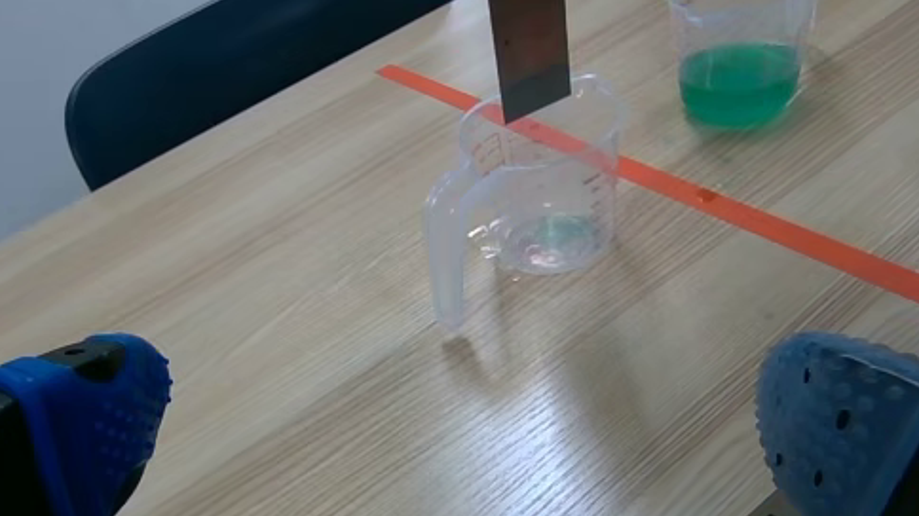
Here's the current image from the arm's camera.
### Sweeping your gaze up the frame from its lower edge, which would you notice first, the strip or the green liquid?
the strip

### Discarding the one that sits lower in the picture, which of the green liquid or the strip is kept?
the green liquid

